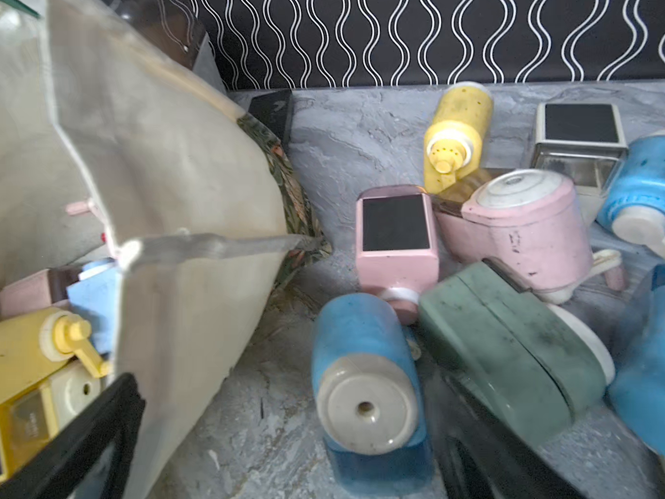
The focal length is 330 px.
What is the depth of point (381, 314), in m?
0.19
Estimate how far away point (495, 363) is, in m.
0.17
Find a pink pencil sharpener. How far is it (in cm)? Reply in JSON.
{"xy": [395, 228], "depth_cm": 22.6}
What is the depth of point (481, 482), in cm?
7.0
